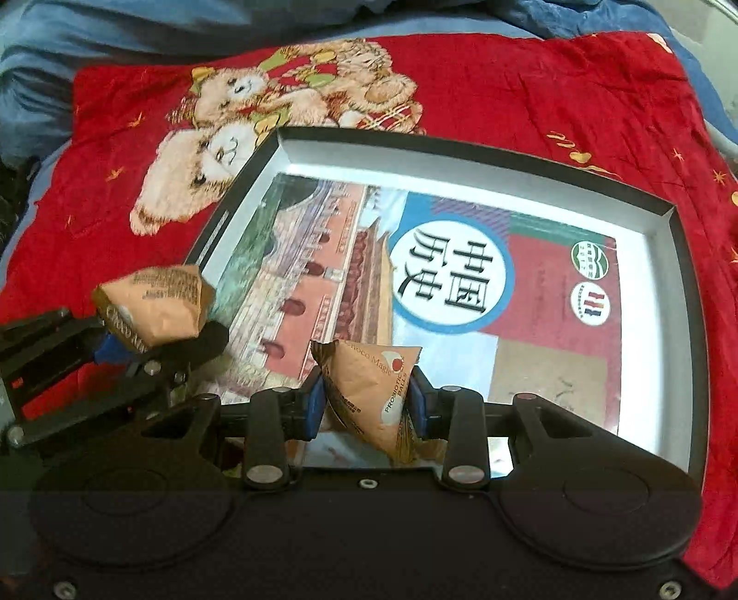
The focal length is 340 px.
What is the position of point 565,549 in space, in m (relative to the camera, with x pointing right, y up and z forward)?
(0.029, -0.038, 0.033)

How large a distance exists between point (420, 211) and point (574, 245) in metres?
0.111

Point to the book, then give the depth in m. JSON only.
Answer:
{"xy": [544, 342], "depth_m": 0.178}

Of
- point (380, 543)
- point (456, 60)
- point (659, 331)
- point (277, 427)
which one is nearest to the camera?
point (380, 543)

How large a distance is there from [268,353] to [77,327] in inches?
4.33

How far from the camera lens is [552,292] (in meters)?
0.192

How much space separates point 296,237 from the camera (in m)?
0.229

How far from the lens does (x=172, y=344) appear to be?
126mm

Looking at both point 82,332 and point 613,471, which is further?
point 82,332

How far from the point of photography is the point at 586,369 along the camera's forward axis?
0.546ft

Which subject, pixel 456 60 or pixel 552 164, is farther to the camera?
pixel 456 60

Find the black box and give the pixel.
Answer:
(683, 286)

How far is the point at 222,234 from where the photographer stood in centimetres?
21.8

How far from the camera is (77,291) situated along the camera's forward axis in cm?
22.7

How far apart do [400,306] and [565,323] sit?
102 millimetres

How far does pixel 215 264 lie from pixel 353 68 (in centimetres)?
29.2

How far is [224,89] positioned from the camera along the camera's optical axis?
35.8 cm

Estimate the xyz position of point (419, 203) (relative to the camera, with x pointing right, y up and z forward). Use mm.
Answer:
(36, 60, 231)

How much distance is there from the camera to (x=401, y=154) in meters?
0.234
